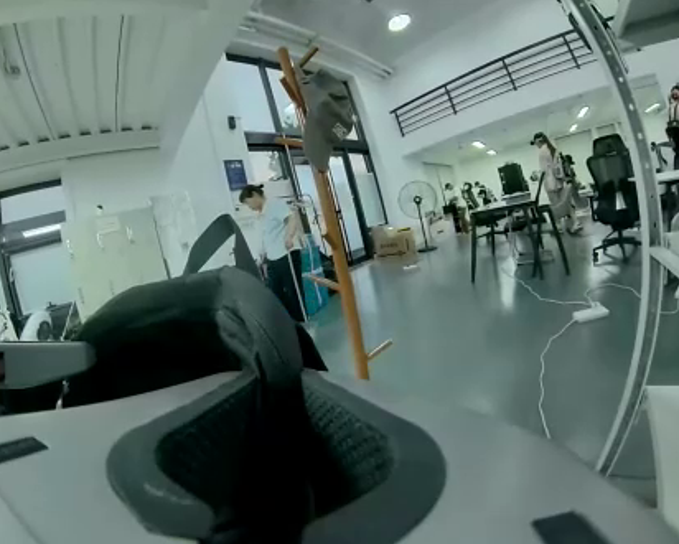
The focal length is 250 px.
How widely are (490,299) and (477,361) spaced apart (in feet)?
3.209

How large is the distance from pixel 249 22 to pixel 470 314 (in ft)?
17.642

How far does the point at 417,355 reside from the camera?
165.3 cm

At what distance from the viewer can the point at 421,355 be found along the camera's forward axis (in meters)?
1.649

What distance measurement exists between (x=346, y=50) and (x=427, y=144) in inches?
113.35

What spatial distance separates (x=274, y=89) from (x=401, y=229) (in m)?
3.712

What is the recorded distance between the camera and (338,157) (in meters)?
5.015

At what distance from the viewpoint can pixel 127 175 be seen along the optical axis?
2044mm

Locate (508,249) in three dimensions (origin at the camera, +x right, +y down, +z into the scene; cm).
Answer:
(252.0, -28.1, 353.6)

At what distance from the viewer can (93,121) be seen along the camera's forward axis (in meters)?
1.471

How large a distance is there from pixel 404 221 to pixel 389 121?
2740mm

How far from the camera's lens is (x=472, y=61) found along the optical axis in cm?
429.2

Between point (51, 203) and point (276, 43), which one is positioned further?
point (276, 43)

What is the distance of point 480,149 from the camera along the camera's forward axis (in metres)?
5.446

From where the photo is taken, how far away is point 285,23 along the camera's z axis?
128.11 inches

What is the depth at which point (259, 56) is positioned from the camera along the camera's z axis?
145.30 inches

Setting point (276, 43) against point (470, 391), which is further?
point (276, 43)

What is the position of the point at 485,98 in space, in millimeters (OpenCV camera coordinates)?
(3308, -3535, 4474)

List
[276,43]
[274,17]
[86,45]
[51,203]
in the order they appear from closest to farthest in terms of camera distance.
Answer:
[86,45] < [51,203] < [274,17] < [276,43]

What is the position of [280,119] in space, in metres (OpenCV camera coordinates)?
(-0.977, -2.823, 4.025)

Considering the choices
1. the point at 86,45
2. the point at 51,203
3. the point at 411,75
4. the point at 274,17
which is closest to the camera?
the point at 86,45

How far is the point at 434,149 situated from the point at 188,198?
19.156 ft

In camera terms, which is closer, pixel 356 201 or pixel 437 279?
pixel 437 279
